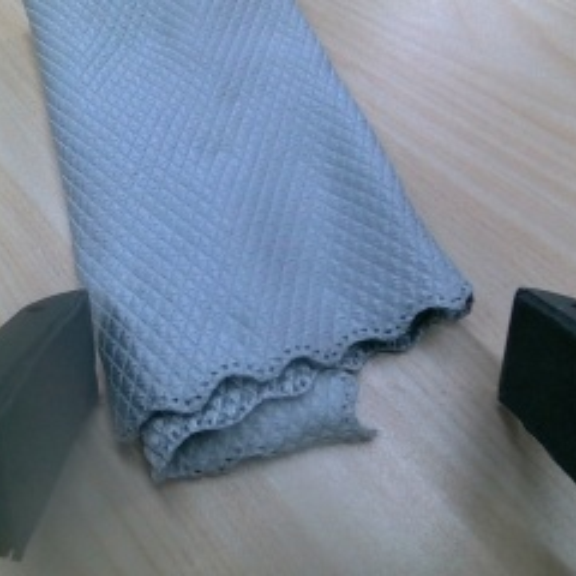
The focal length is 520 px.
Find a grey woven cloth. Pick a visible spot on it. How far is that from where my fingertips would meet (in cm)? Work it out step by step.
Where the fingertips would meet: at (292, 317), depth ≈ 11.2 cm
Grey woven cloth: at (267, 270), depth ≈ 10.5 cm
Ahead = object depth − fingertip depth = 10.5 − 11.2 = -0.7 cm
Right of the fingertips ≈ -0.6 cm
Down from the fingertips ≈ -1.0 cm
Total distance = √(ahead² + right² + down²) = √((-0.7)² + (-0.6)² + (-1.0)²) = 1.4 cm
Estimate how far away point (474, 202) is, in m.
0.12
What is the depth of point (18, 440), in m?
0.06
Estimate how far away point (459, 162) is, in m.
0.13
